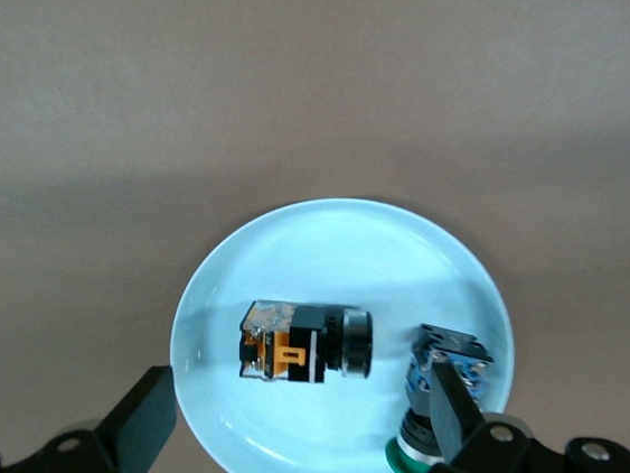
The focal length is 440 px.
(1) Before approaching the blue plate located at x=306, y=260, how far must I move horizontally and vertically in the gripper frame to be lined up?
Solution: Left 4 millimeters, then up 27 millimeters
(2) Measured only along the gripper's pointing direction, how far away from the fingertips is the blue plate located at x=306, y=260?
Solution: Roughly 77 millimeters
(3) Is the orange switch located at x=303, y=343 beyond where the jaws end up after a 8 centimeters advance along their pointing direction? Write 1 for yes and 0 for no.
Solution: 0
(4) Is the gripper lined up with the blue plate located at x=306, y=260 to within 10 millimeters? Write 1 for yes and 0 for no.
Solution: 0
